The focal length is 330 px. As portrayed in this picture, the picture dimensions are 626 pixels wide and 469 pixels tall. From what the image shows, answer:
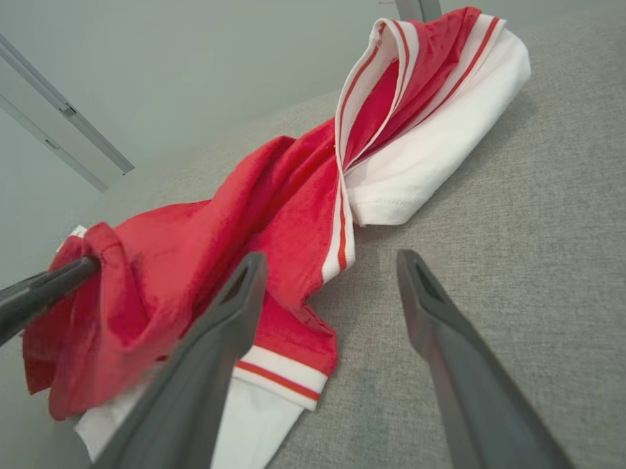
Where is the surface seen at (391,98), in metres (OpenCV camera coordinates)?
(0.046, -0.080, 0.191)

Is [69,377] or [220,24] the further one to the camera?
[220,24]

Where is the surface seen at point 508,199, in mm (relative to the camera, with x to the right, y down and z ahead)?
(95, -17, 157)

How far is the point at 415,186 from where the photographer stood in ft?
0.547

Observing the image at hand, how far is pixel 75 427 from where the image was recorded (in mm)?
215

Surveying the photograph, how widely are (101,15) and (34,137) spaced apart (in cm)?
40.2

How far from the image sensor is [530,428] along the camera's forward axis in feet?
0.176

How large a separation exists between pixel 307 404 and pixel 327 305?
0.049 m

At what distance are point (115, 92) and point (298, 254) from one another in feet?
3.096

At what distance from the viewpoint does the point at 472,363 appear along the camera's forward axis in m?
0.066

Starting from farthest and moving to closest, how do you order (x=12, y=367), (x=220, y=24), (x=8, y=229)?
(x=8, y=229) → (x=220, y=24) → (x=12, y=367)

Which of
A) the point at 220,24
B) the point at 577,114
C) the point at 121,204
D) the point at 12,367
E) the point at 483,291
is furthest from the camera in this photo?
the point at 220,24

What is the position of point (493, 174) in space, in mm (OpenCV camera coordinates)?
(96, -32, 171)

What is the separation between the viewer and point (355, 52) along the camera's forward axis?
24.38 inches

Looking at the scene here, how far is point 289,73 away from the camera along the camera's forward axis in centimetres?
69.4

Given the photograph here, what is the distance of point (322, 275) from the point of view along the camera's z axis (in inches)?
5.51

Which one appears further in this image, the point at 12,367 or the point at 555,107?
the point at 12,367

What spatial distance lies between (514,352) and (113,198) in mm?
580

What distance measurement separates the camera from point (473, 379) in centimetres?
6.3

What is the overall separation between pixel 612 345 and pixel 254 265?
0.399 ft

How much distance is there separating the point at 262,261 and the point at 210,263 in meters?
0.079

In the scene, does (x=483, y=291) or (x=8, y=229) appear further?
(x=8, y=229)

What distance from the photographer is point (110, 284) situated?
15.9 centimetres
